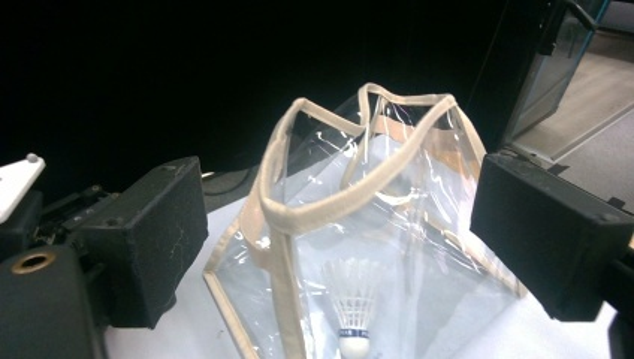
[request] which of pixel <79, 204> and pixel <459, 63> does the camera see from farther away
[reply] pixel <459, 63>
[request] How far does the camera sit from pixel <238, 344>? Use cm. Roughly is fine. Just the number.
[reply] 28
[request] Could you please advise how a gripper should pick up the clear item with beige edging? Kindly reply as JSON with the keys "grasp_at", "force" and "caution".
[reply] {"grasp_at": "the beige trim along an upper edge", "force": "gentle", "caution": "the clear material looks flexible and may fold, so lift slowly and keep it upright"}
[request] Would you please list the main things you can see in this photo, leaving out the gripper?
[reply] Clear beige-trimmed bag, shuttlecock, white surface
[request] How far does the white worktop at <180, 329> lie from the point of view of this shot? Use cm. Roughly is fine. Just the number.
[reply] 30
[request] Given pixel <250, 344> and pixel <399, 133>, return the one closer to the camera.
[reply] pixel <250, 344>
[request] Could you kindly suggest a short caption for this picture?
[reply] Shuttlecock and clear bag between gripper jaws
